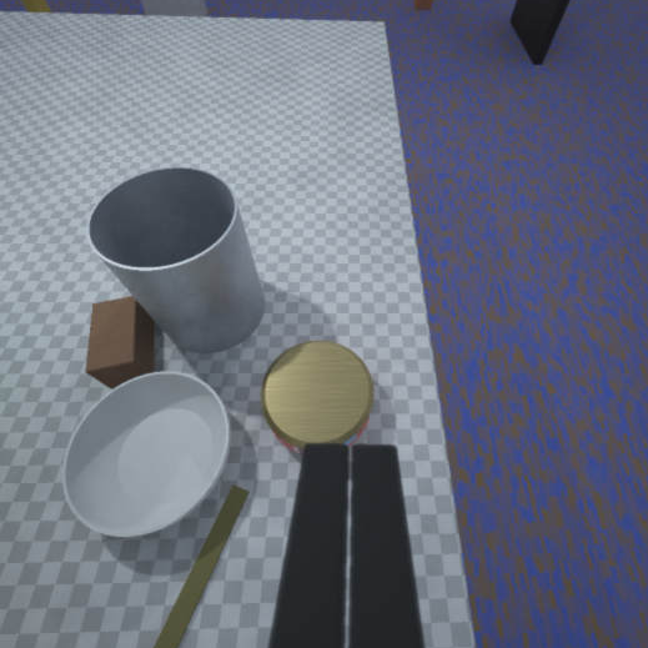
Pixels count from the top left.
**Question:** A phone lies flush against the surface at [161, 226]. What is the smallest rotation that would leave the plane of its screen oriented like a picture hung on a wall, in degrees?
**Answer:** 0 deg.

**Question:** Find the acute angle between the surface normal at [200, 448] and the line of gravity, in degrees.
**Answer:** 0 deg.

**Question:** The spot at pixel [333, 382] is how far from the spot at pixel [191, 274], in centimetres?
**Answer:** 12 cm.

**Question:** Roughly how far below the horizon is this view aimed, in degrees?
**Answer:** 60 deg.

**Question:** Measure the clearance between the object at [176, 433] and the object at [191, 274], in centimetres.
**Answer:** 3 cm.

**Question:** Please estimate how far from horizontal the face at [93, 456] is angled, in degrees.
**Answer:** 56 deg.

